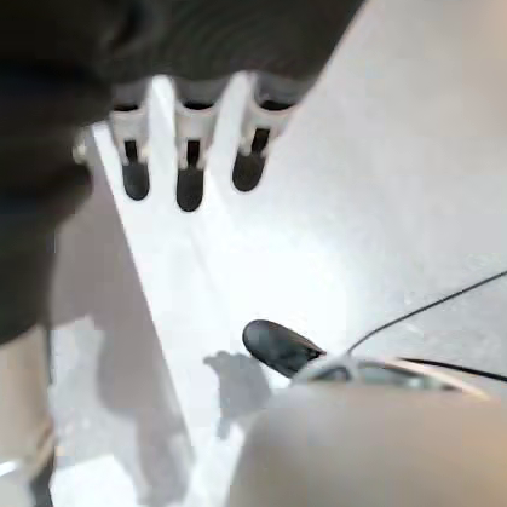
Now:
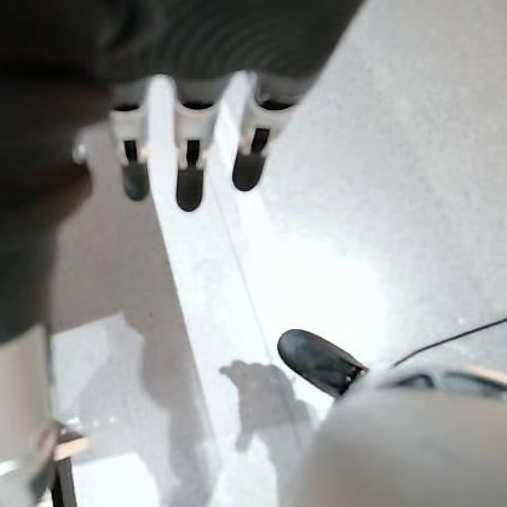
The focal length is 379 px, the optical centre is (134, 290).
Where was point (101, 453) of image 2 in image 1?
[76, 458]
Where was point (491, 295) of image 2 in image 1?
[435, 277]
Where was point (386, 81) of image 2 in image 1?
[328, 81]
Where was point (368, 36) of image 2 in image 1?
hidden
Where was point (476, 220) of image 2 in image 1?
[416, 208]
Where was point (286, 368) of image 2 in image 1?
[252, 357]
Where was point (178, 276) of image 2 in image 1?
[144, 275]
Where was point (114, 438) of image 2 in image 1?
[89, 441]
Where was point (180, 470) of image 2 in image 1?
[156, 466]
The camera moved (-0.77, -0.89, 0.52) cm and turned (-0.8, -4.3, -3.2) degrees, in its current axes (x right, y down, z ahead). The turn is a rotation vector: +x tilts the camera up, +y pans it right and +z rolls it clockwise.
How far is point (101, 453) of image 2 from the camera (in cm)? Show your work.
Match in image 1: (76, 458)
Lens distortion: small
Corrected for the turn = (76, 458) rotated by (0.8, 4.3, 3.2) degrees = (96, 448)
Shift in x = 96 - 101 = -5 px, too small to triangulate
Estimated depth: about 64.2 cm
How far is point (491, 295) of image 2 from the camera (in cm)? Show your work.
Match in image 1: (435, 277)
Lens distortion: small
Corrected for the turn = (435, 277) rotated by (0.8, 4.3, 3.2) degrees = (485, 289)
Shift in x = 485 - 491 = -6 px, too small to triangulate
Estimated depth: about 56.4 cm
